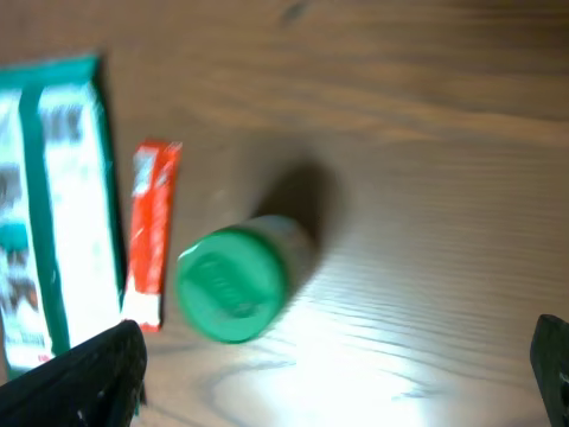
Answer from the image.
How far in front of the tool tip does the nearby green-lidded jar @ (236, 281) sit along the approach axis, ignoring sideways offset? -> 10.6 centimeters
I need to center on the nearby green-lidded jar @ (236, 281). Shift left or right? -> Left
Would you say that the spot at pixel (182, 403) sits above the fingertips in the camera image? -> No
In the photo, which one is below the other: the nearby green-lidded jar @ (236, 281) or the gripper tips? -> The gripper tips
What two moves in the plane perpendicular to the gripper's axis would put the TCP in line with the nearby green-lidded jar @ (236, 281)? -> 5.3 centimeters to the left / 5.3 centimeters down
